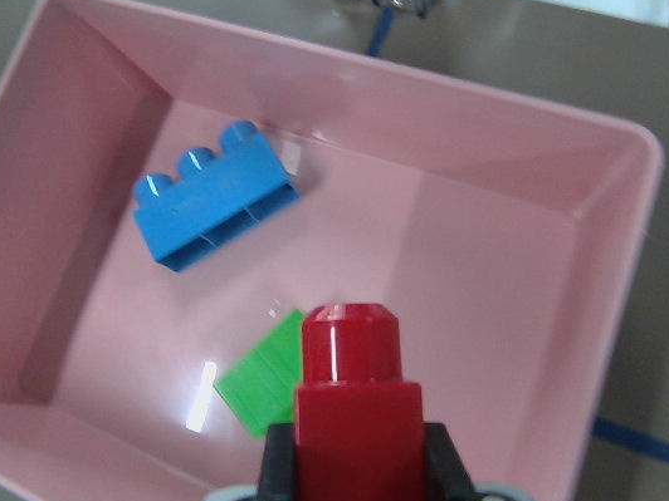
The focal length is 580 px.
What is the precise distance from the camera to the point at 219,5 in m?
0.42

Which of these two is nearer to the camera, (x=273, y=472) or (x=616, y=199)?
(x=273, y=472)

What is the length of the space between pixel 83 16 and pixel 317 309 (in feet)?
0.88

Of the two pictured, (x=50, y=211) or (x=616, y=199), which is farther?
(x=50, y=211)

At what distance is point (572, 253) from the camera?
0.34 meters

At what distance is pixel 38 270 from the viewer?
0.37 metres

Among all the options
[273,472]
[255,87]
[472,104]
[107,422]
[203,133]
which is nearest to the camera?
[273,472]

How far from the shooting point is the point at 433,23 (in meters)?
0.39

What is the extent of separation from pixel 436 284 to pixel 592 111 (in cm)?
14.1

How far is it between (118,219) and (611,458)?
33.2 centimetres

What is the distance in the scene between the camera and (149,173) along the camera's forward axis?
39.8 cm

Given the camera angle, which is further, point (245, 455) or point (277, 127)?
point (277, 127)

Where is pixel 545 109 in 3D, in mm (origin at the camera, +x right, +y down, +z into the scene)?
(89, -60, 252)

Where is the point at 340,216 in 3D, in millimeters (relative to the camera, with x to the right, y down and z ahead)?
(3, -21, 368)

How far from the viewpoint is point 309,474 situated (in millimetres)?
137

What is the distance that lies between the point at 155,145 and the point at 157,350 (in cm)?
14.2

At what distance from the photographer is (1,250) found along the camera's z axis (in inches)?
13.33

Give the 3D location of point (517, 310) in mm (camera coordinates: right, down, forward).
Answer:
(104, 34, 337)

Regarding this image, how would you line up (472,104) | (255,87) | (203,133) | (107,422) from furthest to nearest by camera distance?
(203,133)
(107,422)
(255,87)
(472,104)

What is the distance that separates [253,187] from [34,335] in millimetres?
183

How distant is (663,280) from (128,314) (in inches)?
12.63

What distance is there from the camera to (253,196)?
13.50 inches

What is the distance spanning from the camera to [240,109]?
1.248 ft
